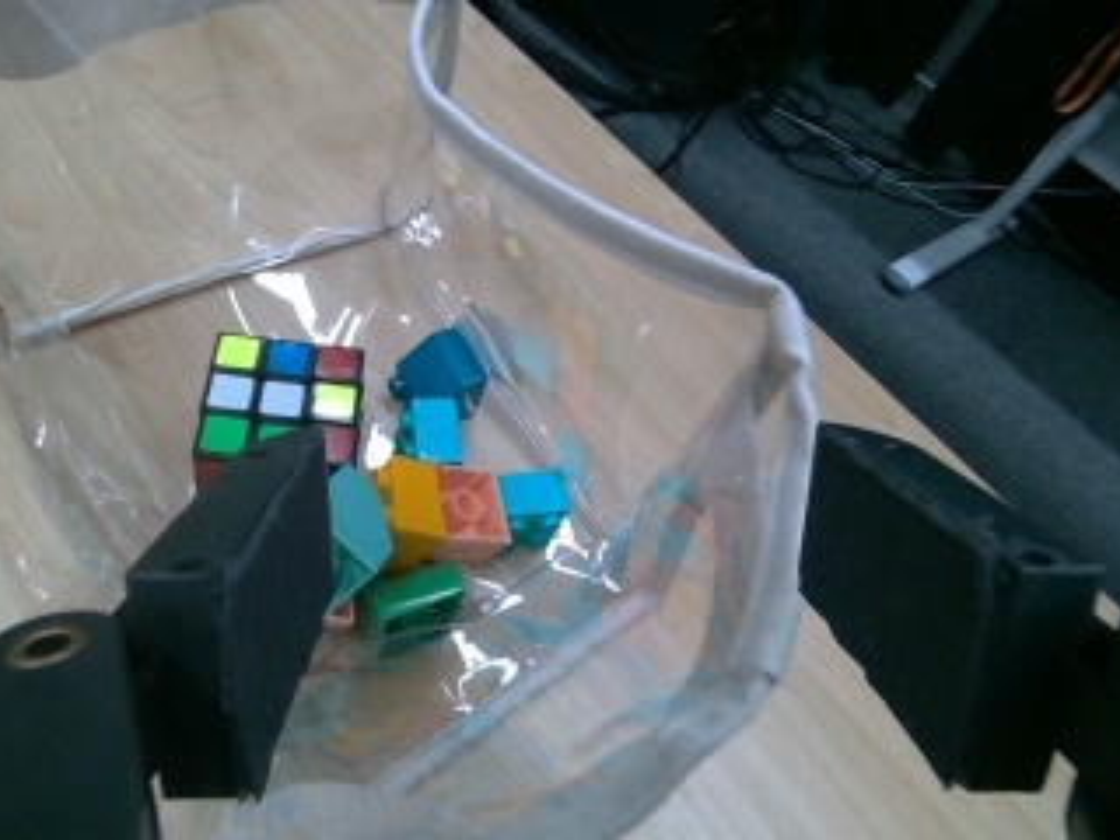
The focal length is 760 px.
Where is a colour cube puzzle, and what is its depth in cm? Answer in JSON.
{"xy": [285, 386], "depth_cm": 28.1}
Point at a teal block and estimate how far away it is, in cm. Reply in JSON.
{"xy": [358, 509], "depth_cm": 25.4}
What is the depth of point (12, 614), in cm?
27.0
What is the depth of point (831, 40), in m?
1.998
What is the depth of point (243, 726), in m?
0.069
